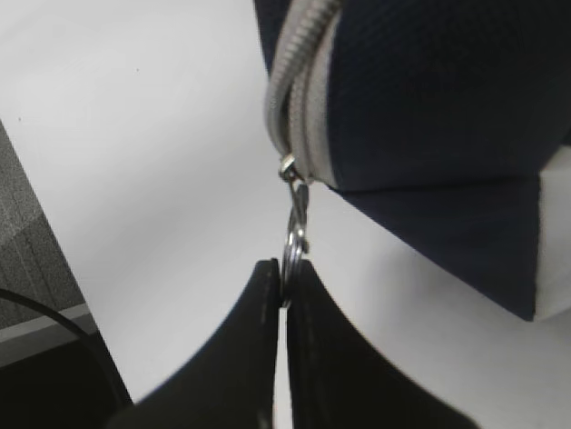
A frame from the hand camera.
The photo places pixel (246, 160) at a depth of 0.256 metres.
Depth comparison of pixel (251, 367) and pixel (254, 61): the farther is pixel (254, 61).
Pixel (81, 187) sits 0.282 metres from the camera.
